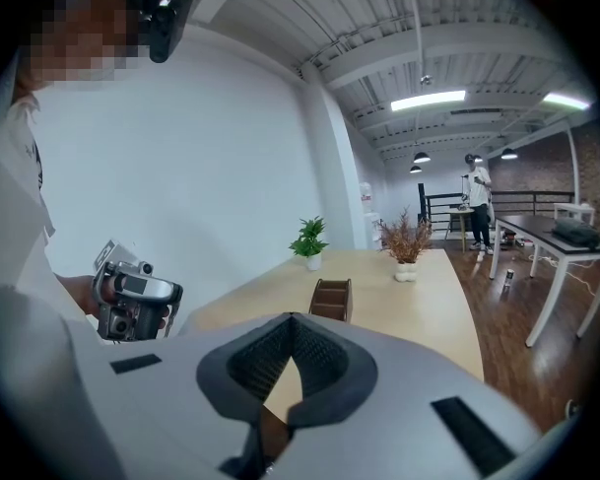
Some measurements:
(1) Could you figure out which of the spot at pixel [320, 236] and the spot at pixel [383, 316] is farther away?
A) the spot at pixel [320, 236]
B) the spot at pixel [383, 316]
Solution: A)
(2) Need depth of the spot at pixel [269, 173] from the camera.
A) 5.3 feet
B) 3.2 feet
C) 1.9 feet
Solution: B)
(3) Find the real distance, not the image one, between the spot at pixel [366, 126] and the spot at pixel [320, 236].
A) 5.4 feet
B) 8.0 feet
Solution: B)
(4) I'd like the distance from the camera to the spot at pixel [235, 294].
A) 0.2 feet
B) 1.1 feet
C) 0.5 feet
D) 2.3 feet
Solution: D)
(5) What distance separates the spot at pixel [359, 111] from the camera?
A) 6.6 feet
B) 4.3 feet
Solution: A)
